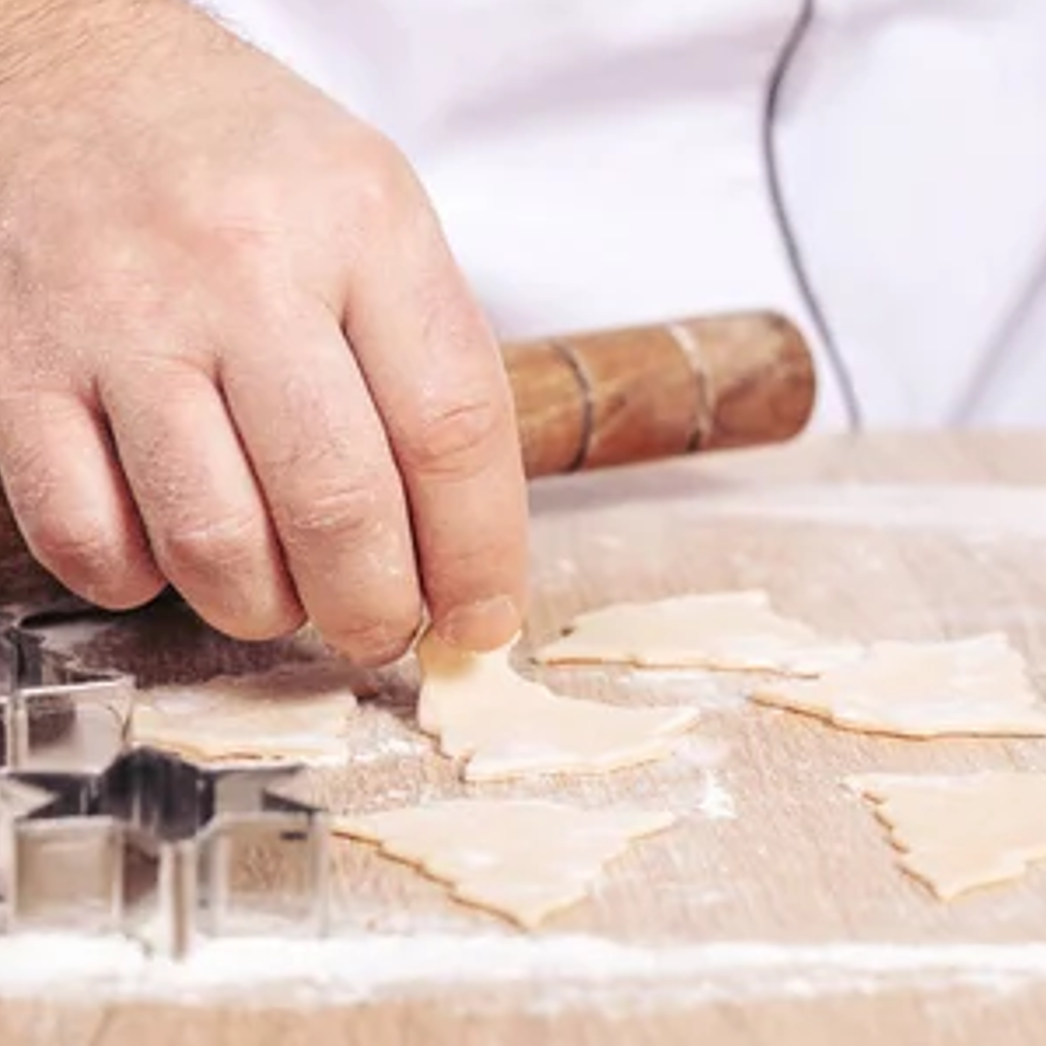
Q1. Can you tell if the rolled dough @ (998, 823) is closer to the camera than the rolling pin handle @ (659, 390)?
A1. Yes.

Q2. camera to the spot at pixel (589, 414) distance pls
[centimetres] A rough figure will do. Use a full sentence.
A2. Seen from the camera, the spot at pixel (589, 414) lies at a depth of 90 cm.

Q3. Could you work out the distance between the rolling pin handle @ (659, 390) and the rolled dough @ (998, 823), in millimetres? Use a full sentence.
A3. The straight-line distance between the rolling pin handle @ (659, 390) and the rolled dough @ (998, 823) is 236 mm.

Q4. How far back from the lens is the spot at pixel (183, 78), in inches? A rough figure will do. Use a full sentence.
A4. Seen from the camera, the spot at pixel (183, 78) lies at a depth of 30 in.

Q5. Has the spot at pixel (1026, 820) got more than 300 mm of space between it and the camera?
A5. Yes.

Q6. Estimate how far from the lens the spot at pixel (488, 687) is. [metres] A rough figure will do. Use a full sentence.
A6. From the viewpoint of this photo, the spot at pixel (488, 687) is 0.76 m away.

